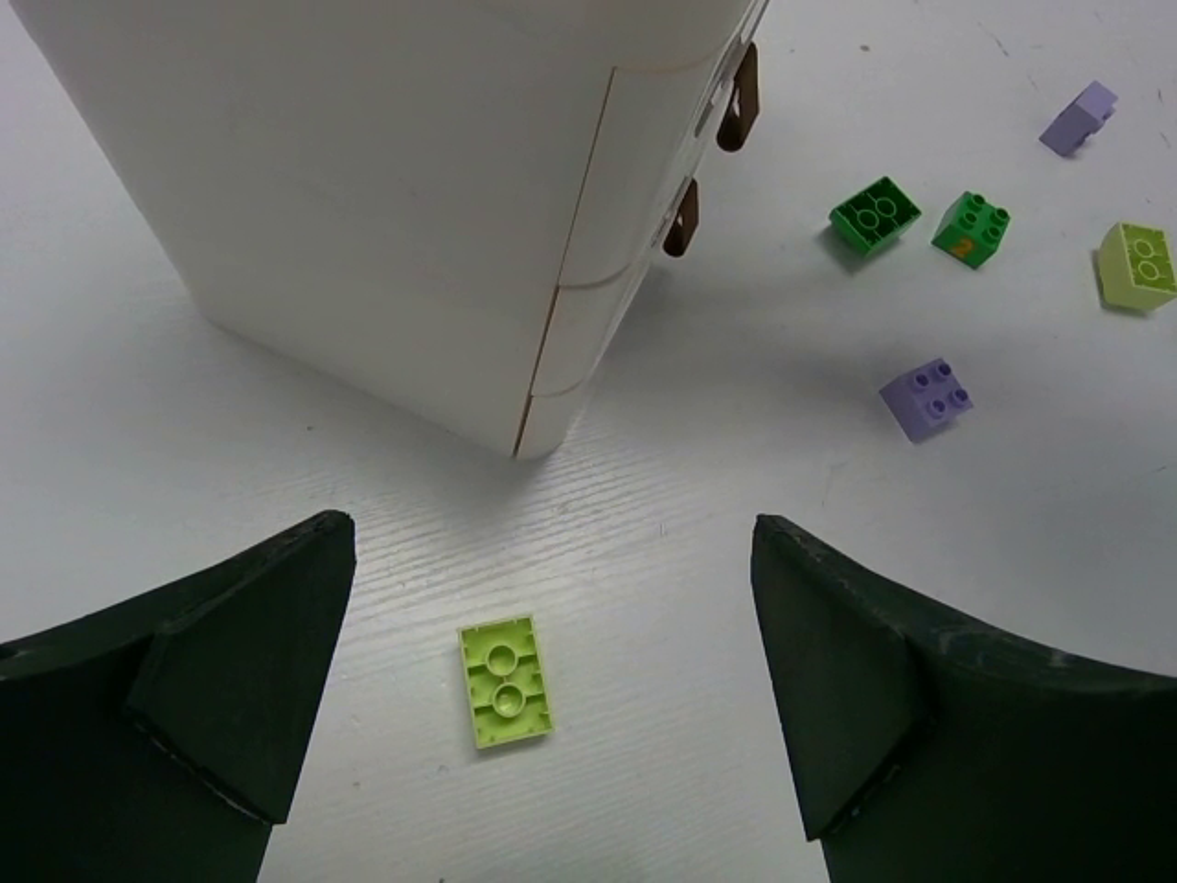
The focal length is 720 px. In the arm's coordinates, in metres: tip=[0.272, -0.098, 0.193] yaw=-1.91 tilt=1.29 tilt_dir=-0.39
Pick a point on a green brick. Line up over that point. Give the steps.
Green brick: at (501, 652)
Spot straight below the gripper: (490, 640)
Offset right in the picture ≈ 0.004 m
Offset up in the picture ≈ -0.004 m
Picture right, in the arm's axes = (cos(yaw), sin(yaw)) = (cos(-1.91), sin(-1.91)) = (-0.333, -0.943)
Picture up, in the arm's axes = (-sin(yaw), cos(yaw)) = (0.943, -0.333)
Move = offset right × picture right + offset up × picture up = 0.004 × (-0.333, -0.943) + (-0.004) × (0.943, -0.333) = (-0.005, -0.002) m
Goal = tip + move = (0.272, -0.098) + (-0.005, -0.002) = (0.267, -0.100) m
Distance to move = √((-0.005)² + (-0.002)²) = 0.005 m
Lined up to begin with (within 0.02 m)? 0.005 < 0.02, so yes
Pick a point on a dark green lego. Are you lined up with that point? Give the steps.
Dark green lego: at (975, 225)
Spot straight below the gripper: (490, 640)
Offset right in the picture ≈ 0.271 m
Offset up in the picture ≈ 0.246 m
Picture right, in the arm's axes = (cos(yaw), sin(yaw)) = (cos(-1.91), sin(-1.91)) = (-0.333, -0.943)
Picture up, in the arm's axes = (-sin(yaw), cos(yaw)) = (0.943, -0.333)
Move = offset right × picture right + offset up × picture up = 0.271 × (-0.333, -0.943) + 0.246 × (0.943, -0.333) = (0.142, -0.337) m
Goal = tip + move = (0.272, -0.098) + (0.142, -0.337) = (0.414, -0.435) m
Distance to move = √(0.142² + (-0.337)²) = 0.366 m
Lined up (within 0.02 m)? 0.366 ≥ 0.02, so no
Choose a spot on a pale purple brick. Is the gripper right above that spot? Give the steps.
Pale purple brick: at (925, 396)
Spot straight below the gripper: (490, 640)
Offset right in the picture ≈ 0.219 m
Offset up in the picture ≈ 0.130 m
Picture right, in the arm's axes = (cos(yaw), sin(yaw)) = (cos(-1.91), sin(-1.91)) = (-0.333, -0.943)
Picture up, in the arm's axes = (-sin(yaw), cos(yaw)) = (0.943, -0.333)
Move = offset right × picture right + offset up × picture up = 0.219 × (-0.333, -0.943) + 0.130 × (0.943, -0.333) = (0.050, -0.250) m
Goal = tip + move = (0.272, -0.098) + (0.050, -0.250) = (0.322, -0.348) m
Distance to move = √(0.050² + (-0.250)²) = 0.255 m
Lined up (within 0.02 m)? 0.255 ≥ 0.02, so no
